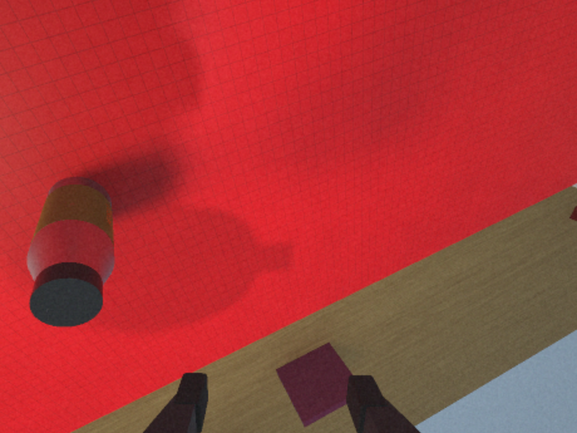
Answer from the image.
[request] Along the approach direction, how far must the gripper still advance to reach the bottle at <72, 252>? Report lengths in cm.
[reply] 3.0 cm forward.
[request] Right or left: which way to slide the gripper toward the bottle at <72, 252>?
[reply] I'd say left.
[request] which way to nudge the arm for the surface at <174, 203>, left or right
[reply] Left, that's it.
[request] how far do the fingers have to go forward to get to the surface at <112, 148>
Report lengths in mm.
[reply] 114 mm.
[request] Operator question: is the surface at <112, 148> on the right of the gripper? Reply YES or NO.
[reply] NO
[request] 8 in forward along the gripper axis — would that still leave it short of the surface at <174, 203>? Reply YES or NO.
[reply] NO
